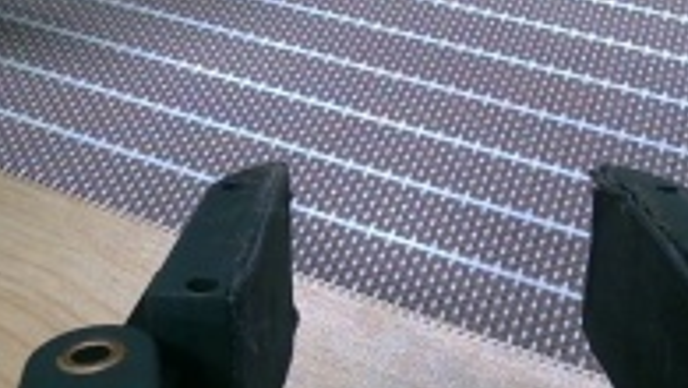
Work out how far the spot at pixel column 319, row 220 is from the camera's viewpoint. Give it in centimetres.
I'd say 14.2 cm.
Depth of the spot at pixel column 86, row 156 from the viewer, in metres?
I'd estimate 0.156 m.
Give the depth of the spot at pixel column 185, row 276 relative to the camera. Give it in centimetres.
7.5 cm from the camera.
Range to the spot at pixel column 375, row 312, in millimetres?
Depth: 131 mm.
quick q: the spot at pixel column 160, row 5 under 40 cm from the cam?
yes
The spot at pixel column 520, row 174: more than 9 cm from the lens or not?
yes
